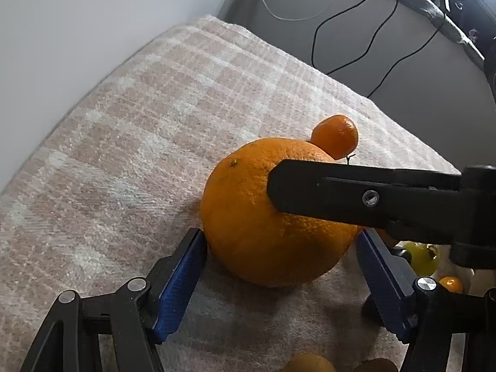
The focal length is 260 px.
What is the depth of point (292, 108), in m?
0.23
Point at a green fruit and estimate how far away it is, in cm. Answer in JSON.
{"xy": [425, 257], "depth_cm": 16.4}
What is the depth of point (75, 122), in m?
0.12
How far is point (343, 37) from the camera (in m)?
0.50
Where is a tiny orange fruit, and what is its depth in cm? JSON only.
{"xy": [335, 135], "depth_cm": 19.4}
